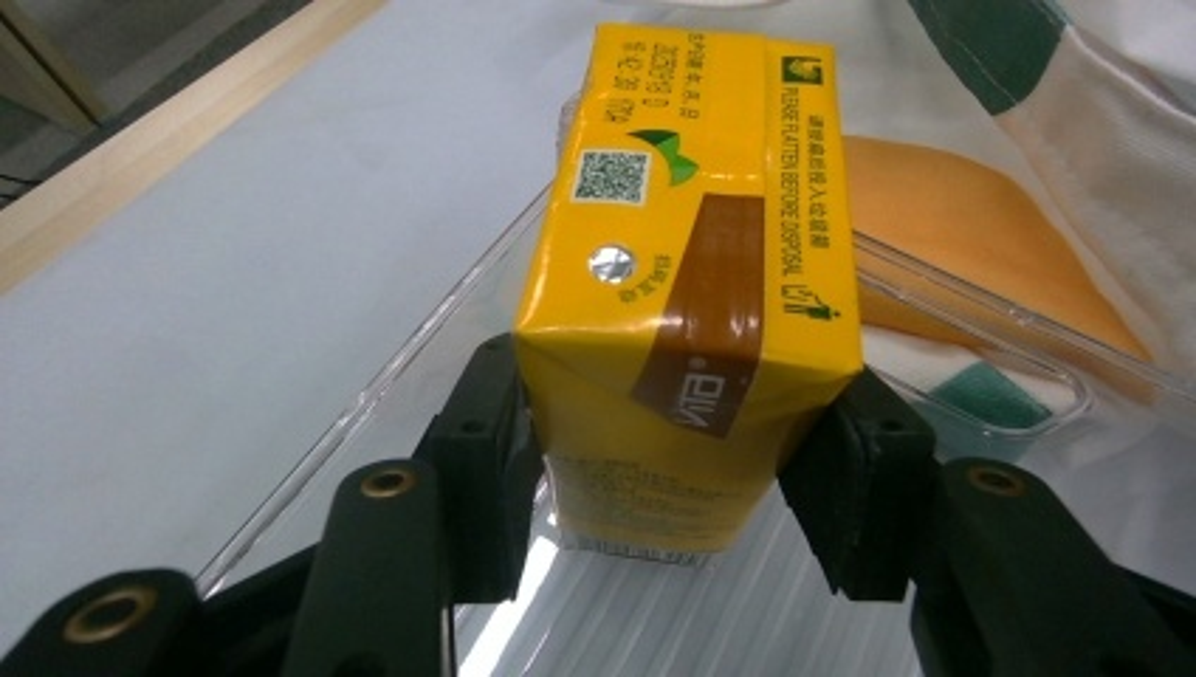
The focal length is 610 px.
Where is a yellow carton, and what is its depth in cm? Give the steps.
Location: (686, 325)
Edges: (526, 290), (856, 290)
Size in pixels = 856 - 526 = 330 px
Physical size ≈ 4.1 cm
Distance = focal length * physical size / size in pixels = 610 * 4.1 / 330 = 7.6 cm
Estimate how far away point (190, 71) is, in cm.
129.5
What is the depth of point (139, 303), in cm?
21.2
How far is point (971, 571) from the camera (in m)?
0.061
